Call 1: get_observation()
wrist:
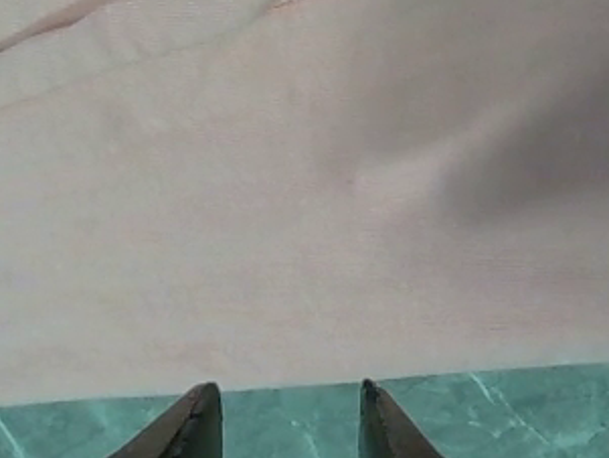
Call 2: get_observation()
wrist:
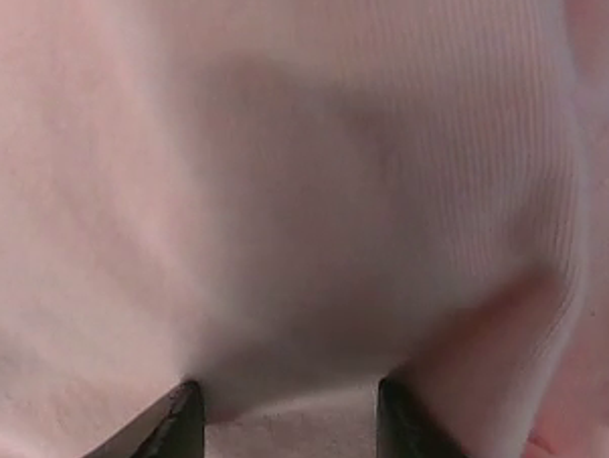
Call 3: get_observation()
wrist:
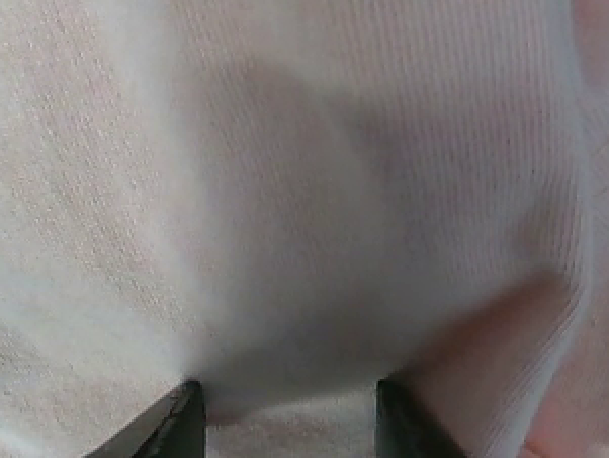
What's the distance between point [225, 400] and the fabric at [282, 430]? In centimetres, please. 1.2 centimeters
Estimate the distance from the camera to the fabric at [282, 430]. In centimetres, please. 14.5 centimeters
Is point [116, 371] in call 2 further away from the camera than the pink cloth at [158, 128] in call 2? yes
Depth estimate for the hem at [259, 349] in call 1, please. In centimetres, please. 22.0 centimeters
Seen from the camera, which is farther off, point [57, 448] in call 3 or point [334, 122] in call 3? point [57, 448] in call 3
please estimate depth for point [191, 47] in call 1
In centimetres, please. 17.3 centimeters
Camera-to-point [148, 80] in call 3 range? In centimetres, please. 11.6 centimeters
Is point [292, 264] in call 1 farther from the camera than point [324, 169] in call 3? yes
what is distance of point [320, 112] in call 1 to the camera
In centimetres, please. 17.2 centimeters
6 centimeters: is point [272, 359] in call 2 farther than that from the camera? yes
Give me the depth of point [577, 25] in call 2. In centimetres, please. 10.1 centimeters
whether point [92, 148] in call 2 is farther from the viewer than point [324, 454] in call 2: no
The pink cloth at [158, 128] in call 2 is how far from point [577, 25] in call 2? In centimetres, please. 5.9 centimeters
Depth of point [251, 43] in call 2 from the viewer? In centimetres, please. 11.0 centimeters
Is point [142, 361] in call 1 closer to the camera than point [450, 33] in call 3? no
